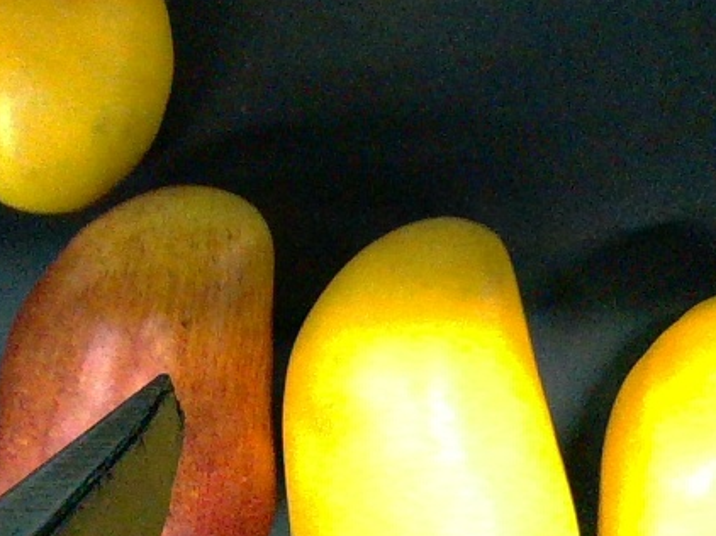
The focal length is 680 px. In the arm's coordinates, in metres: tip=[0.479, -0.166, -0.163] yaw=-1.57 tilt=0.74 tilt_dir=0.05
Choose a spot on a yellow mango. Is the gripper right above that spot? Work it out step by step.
Yellow mango: at (421, 440)
Spot straight below the gripper: (434, 393)
Offset right in the picture: about -0.002 m
Offset up in the picture: about -0.009 m
Picture right, in the arm's axes = (cos(yaw), sin(yaw)) = (cos(-1.57), sin(-1.57)) = (0.001, -1.000)
Picture up, in the arm's axes = (-sin(yaw), cos(yaw)) = (1.000, 0.001)
Move = offset right * picture right + offset up * picture up = -0.002 * (0.001, -1.000) + (-0.009) * (1.000, 0.001) = (-0.009, 0.002) m
Target = tip + move = (0.479, -0.166) + (-0.009, 0.002) = (0.470, -0.164) m
Length of the move = sqrt((-0.009)^2 + 0.002^2) = 0.009 m
Lined up (within 0.02 m)? 0.009 < 0.02, so yes
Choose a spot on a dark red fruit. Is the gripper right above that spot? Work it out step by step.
Dark red fruit: at (151, 355)
Spot straight below the gripper: (434, 393)
Offset right in the picture: about -0.057 m
Offset up in the picture: about 0.007 m
Picture right, in the arm's axes = (cos(yaw), sin(yaw)) = (cos(-1.57), sin(-1.57)) = (0.001, -1.000)
Picture up, in the arm's axes = (-sin(yaw), cos(yaw)) = (1.000, 0.001)
Move = offset right * picture right + offset up * picture up = -0.057 * (0.001, -1.000) + 0.007 * (1.000, 0.001) = (0.007, 0.057) m
Target = tip + move = (0.479, -0.166) + (0.007, 0.057) = (0.486, -0.109) m
Length of the move = sqrt(0.007^2 + 0.057^2) = 0.057 m
Lined up (within 0.02 m)? 0.057 >= 0.02, so no
